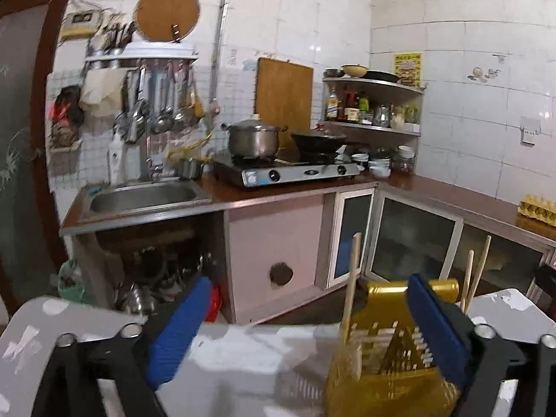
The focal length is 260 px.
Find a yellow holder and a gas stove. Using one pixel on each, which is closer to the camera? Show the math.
Yellow holder: at (384, 382), depth ≈ 17.4 cm
Gas stove: at (241, 172), depth ≈ 104.0 cm
Compare the depths: 17.4 < 104.0
Closer to the camera: yellow holder
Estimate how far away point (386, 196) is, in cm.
147.5
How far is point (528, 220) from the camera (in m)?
1.023
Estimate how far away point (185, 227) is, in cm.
95.1
